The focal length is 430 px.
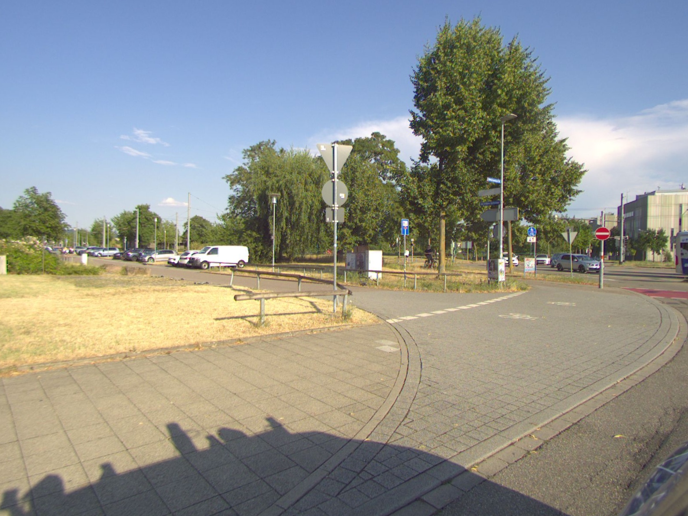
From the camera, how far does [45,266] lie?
19.8m

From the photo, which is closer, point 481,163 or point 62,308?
point 62,308

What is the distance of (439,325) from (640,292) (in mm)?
13535

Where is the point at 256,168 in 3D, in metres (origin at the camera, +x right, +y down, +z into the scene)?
(-8.12, -7.98, 39.47)

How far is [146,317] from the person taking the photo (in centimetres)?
772

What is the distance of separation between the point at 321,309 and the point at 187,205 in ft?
197

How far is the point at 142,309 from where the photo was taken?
875cm

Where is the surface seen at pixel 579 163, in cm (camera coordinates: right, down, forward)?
(1540, -592, 2882)

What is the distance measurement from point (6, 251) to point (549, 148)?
1236 inches

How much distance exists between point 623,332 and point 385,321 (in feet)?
14.7

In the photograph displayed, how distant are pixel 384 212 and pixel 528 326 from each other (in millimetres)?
30576

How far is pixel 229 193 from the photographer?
166ft

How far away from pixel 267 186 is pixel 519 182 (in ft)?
68.5

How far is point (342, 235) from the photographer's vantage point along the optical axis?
3811cm

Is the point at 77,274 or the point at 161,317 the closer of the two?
the point at 161,317

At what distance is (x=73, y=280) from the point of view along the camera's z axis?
16.8 meters

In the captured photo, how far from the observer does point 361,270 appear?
22274mm

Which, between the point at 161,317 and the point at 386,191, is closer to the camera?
the point at 161,317

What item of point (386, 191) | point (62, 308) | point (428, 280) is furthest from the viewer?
point (386, 191)

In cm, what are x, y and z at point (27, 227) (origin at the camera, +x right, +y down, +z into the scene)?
(-2459, -230, 3232)

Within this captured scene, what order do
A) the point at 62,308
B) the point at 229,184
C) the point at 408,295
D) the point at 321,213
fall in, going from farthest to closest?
1. the point at 229,184
2. the point at 321,213
3. the point at 408,295
4. the point at 62,308

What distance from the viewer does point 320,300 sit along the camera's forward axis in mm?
11811

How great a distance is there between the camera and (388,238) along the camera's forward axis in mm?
73598
